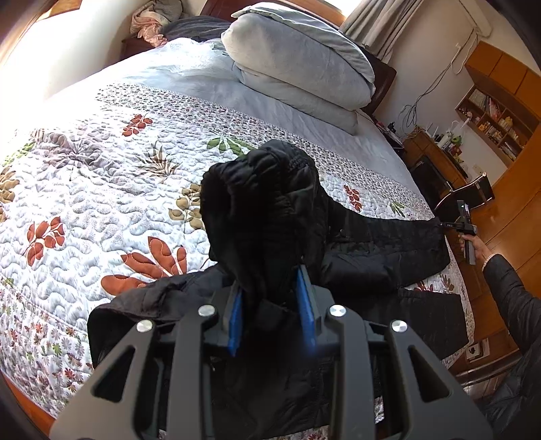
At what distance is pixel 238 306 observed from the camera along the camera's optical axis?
8.7cm

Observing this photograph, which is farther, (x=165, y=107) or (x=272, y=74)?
(x=272, y=74)

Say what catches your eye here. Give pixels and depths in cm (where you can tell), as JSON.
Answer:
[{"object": "black pants", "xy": [382, 250]}, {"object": "bunched elastic waistband", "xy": [260, 202], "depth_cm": 9.8}, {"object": "wide bed", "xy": [142, 85], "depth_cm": 44.8}, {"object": "plump grey folded duvet", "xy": [297, 57], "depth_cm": 61.6}]

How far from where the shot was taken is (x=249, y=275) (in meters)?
0.101

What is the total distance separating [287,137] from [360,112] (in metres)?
1.322

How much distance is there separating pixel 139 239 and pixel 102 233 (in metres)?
0.055

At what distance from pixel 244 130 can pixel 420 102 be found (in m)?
2.421

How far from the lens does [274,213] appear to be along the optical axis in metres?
0.101

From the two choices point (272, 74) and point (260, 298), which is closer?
point (260, 298)

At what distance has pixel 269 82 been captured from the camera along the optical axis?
0.735m

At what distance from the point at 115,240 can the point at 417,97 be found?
2750 millimetres

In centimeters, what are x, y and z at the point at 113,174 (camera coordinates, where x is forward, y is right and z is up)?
(25.8, -25.8, 7.8)

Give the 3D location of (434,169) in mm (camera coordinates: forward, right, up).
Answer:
(1234, 1284, 416)

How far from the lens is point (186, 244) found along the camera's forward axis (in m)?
0.261

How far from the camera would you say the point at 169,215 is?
0.274m

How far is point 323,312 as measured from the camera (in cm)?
7.7

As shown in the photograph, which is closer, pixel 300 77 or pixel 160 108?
pixel 160 108

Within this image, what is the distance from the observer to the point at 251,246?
0.335 ft
